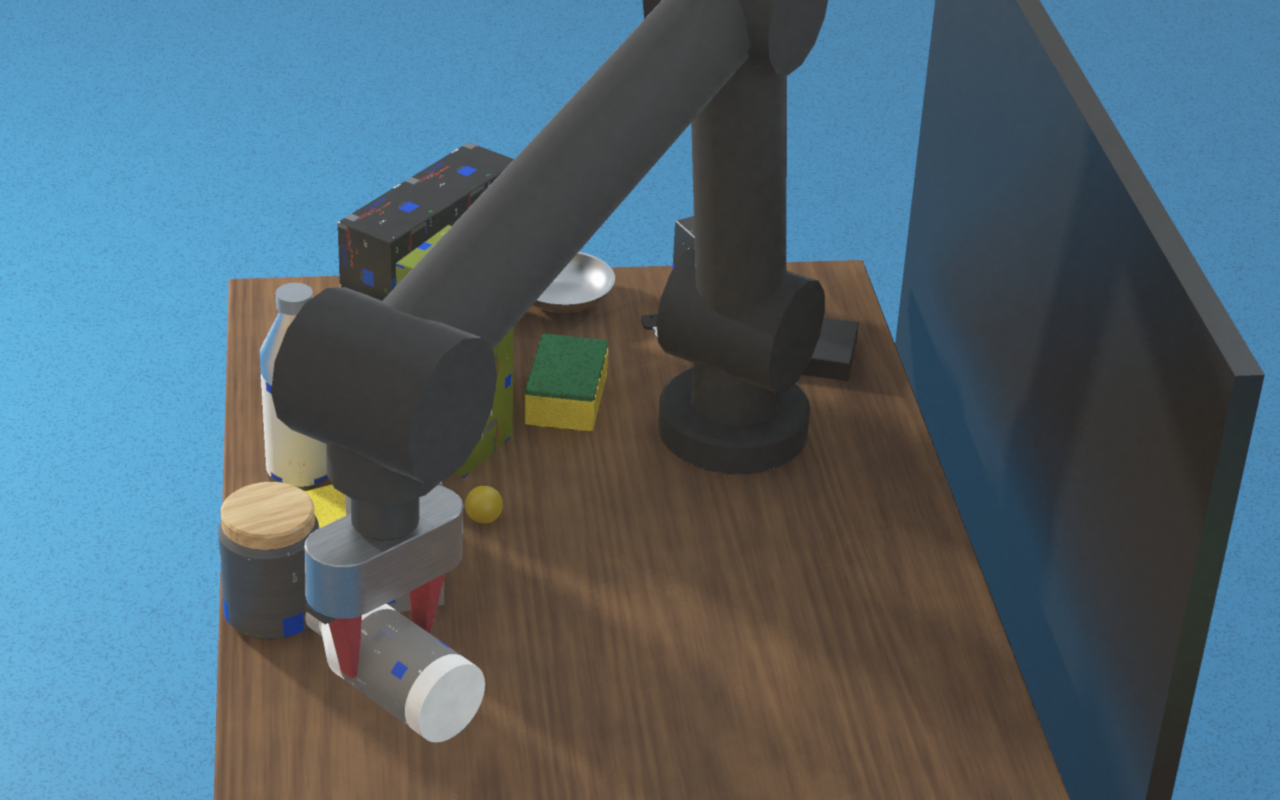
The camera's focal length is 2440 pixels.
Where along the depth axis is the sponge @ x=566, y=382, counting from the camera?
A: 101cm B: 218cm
B

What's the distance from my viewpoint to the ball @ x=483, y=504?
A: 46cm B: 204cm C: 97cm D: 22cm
B

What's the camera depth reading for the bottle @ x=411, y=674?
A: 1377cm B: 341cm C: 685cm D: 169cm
D

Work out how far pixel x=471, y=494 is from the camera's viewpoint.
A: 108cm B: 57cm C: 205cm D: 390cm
C

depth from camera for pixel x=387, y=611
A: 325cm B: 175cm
B

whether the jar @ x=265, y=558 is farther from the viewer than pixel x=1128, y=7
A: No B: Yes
A

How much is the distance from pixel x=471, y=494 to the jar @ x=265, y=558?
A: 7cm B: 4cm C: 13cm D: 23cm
D

